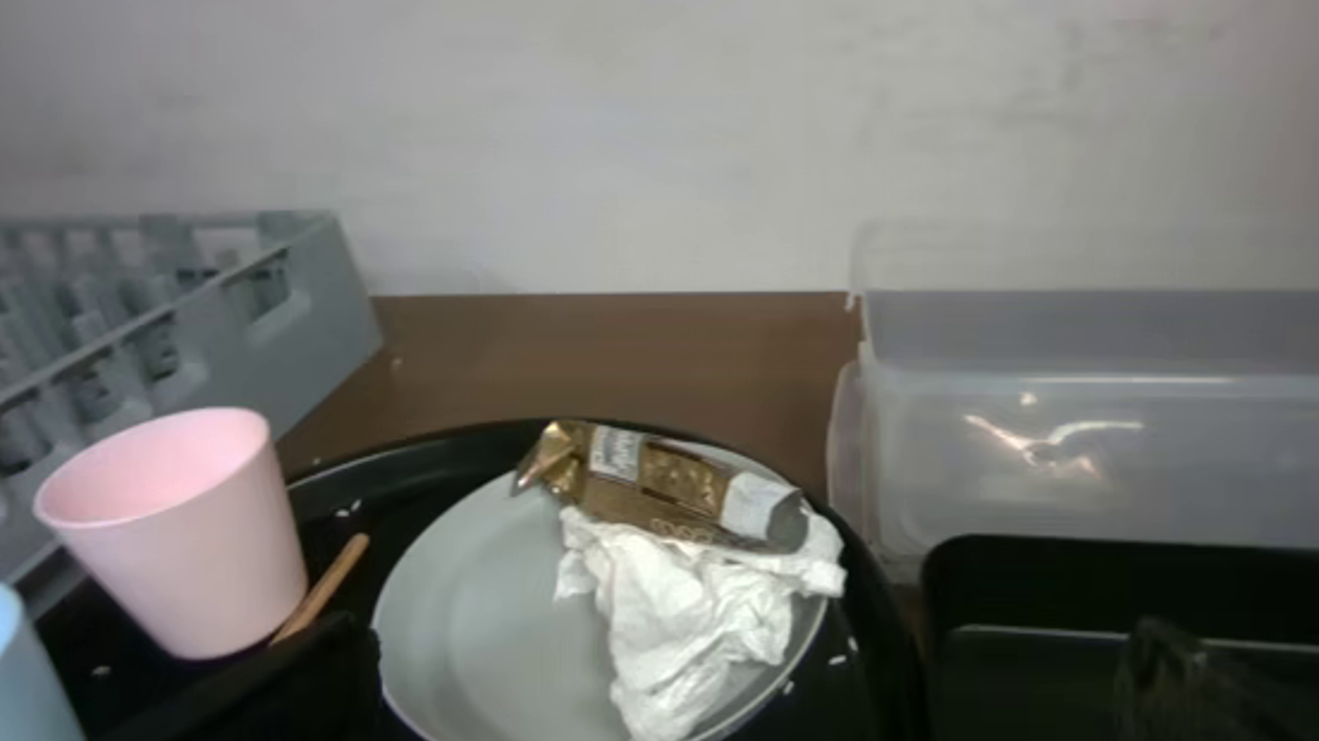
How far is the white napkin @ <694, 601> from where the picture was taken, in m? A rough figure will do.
0.29
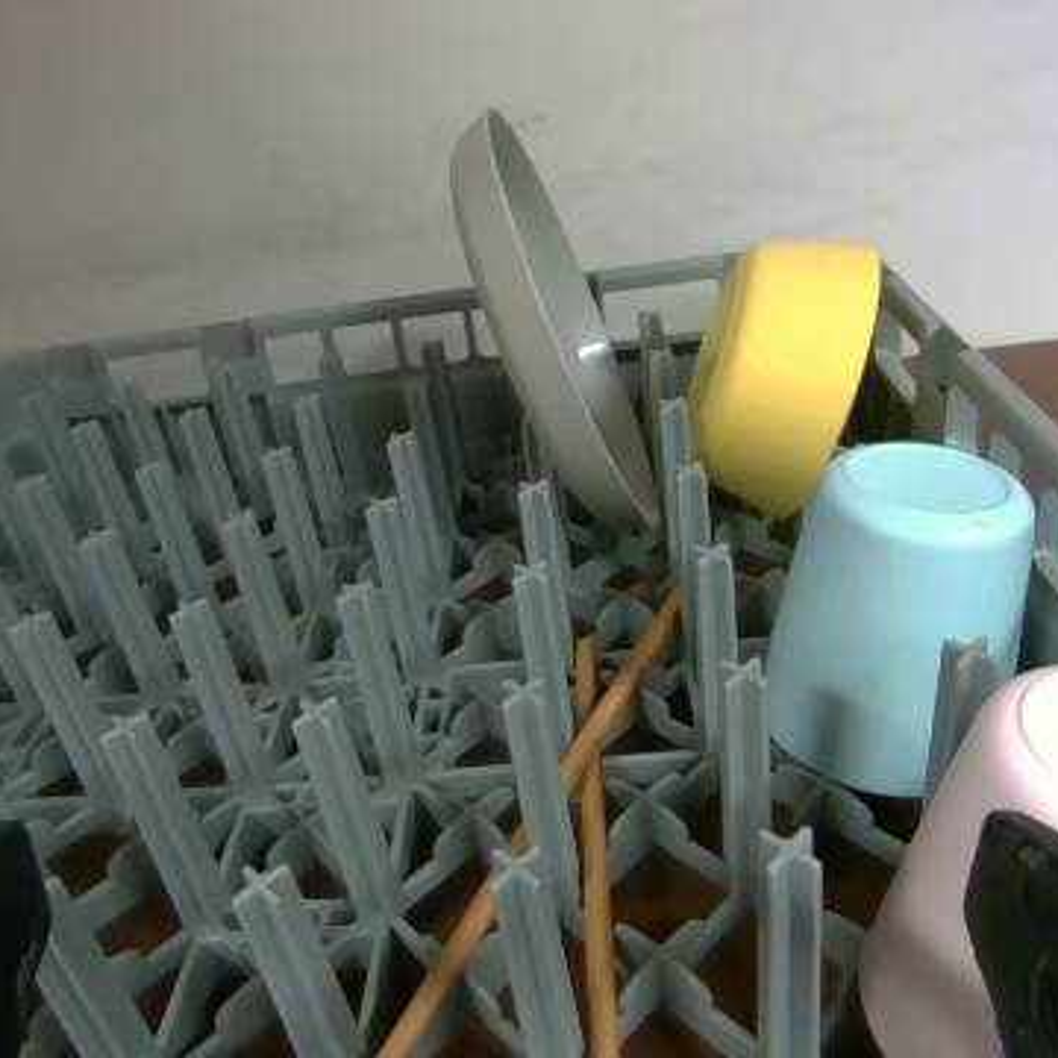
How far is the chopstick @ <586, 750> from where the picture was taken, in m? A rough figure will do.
0.30
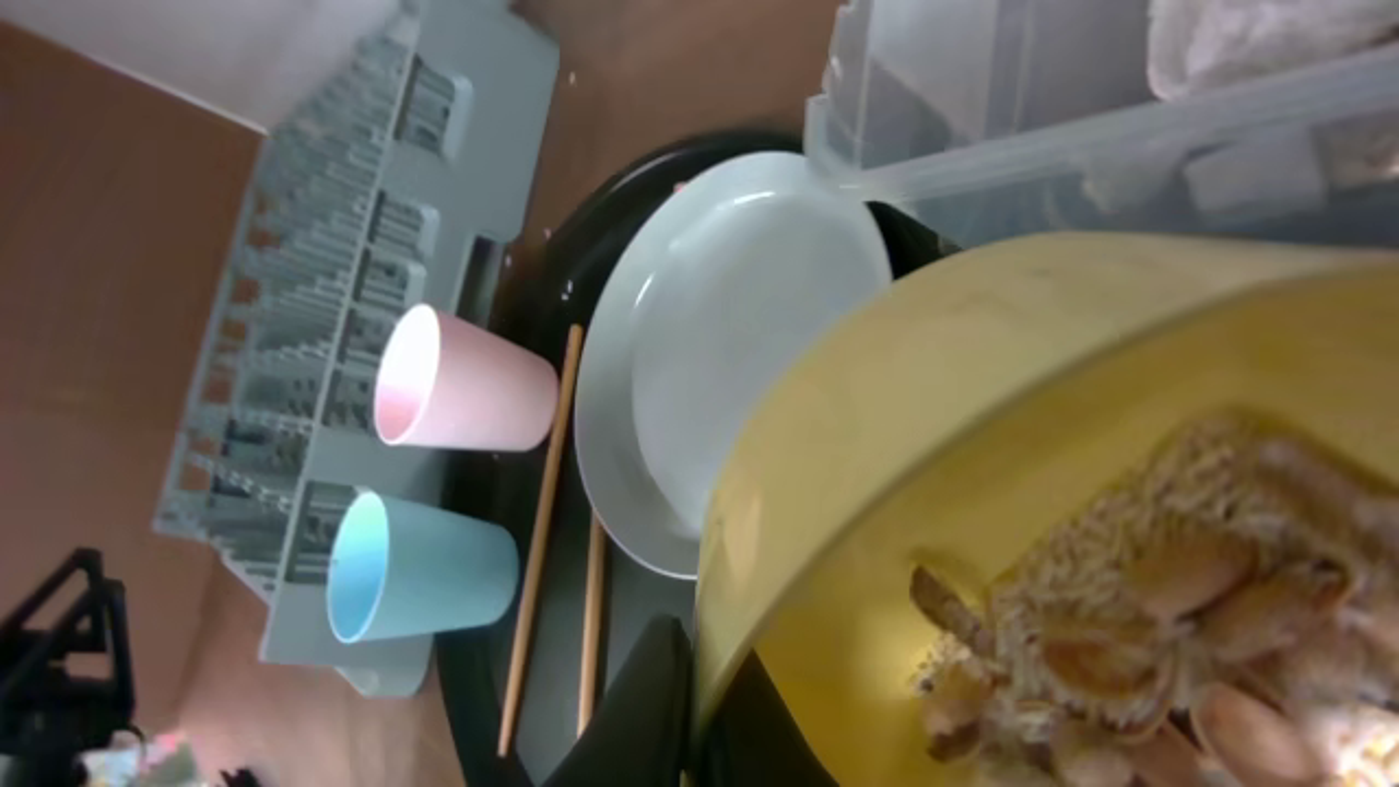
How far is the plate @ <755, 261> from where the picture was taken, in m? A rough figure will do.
0.33
